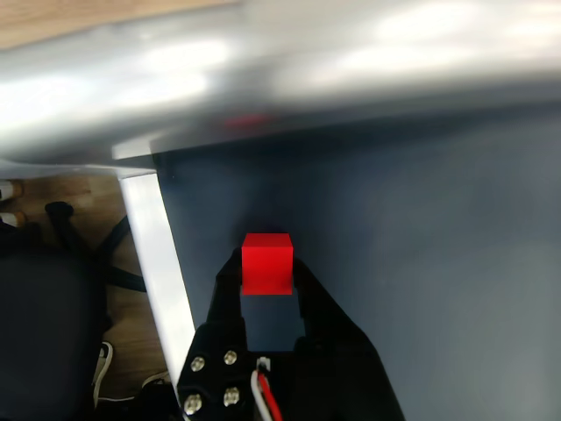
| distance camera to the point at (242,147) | 16.7 cm. |
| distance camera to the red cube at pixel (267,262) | 13.5 cm. |
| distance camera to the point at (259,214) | 16.7 cm. |
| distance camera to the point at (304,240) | 16.9 cm. |
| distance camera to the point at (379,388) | 7.0 cm. |
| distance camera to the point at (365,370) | 7.4 cm. |
